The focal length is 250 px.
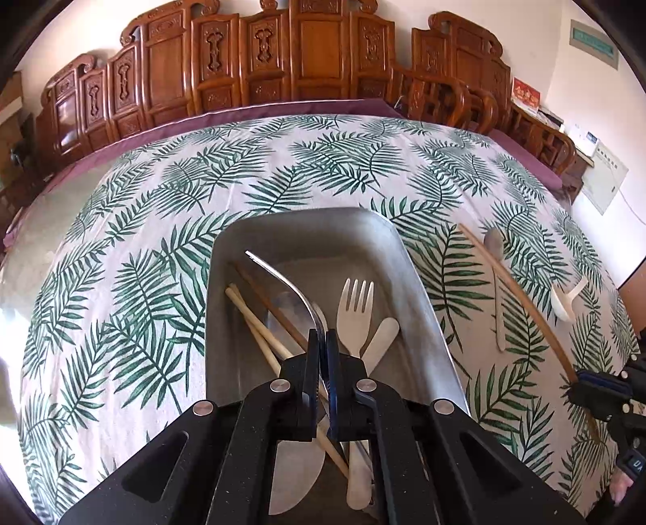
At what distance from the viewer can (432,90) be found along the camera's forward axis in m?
0.610

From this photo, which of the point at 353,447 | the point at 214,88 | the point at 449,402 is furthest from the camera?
the point at 214,88

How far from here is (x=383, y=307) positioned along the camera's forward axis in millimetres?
182

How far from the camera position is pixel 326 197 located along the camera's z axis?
26.6 cm

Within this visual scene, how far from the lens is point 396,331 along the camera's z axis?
0.166 meters

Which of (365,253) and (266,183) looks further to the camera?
(266,183)

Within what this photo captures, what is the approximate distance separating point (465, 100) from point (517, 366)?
0.707 meters

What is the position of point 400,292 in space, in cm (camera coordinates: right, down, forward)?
(5.3, 1.2, 16.4)

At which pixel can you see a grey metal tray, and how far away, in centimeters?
(420, 291), 13.6 centimeters

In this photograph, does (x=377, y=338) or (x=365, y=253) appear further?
(x=365, y=253)

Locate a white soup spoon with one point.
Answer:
[565,301]

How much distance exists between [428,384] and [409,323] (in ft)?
0.138

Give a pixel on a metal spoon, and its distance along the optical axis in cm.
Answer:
[494,241], 22.4 cm

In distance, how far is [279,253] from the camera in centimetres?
19.1

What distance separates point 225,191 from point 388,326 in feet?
0.777

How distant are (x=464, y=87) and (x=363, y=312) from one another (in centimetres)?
75.8

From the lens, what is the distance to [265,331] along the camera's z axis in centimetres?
15.2

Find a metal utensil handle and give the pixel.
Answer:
(283, 279)

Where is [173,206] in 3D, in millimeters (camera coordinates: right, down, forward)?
(-181, -83, 255)

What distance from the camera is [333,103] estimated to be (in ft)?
2.769

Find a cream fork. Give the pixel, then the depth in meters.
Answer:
(355,311), 0.170 meters

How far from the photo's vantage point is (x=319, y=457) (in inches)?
4.48
